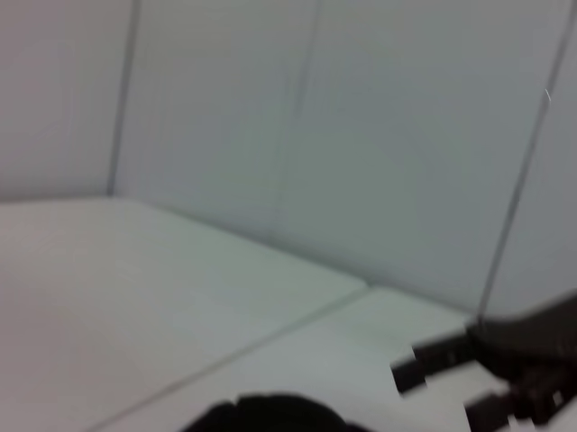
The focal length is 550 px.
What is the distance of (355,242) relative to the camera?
3.075 feet

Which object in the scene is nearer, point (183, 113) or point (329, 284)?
point (329, 284)

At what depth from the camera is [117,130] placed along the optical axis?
1.129 m

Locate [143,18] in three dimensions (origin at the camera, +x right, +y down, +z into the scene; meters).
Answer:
(-0.271, -0.394, 1.083)

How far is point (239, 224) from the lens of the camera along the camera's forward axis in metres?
1.043

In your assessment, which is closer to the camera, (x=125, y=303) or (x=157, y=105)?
(x=125, y=303)

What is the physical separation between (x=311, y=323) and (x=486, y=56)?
18.48 inches

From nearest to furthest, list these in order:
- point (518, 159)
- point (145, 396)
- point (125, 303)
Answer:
1. point (145, 396)
2. point (125, 303)
3. point (518, 159)

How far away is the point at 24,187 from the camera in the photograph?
1.011 meters

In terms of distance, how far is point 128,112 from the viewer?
1.124m

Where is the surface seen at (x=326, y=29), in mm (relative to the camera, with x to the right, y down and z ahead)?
(74, -318, 920)

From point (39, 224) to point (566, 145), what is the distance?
797mm

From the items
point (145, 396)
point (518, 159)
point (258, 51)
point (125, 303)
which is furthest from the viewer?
point (258, 51)

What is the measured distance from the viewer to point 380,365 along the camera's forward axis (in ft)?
2.017

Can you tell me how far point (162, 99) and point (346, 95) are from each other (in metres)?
0.382

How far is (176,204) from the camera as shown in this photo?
3.621 ft

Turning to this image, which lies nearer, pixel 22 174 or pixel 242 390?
pixel 242 390

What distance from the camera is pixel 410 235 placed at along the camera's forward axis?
0.892 m

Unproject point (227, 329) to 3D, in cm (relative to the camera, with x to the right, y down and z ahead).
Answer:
(-6.3, 12.7, 63.0)

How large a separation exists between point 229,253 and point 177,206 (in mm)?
236

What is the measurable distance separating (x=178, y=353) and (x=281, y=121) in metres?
0.533

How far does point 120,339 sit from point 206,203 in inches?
20.98

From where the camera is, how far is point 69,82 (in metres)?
1.026
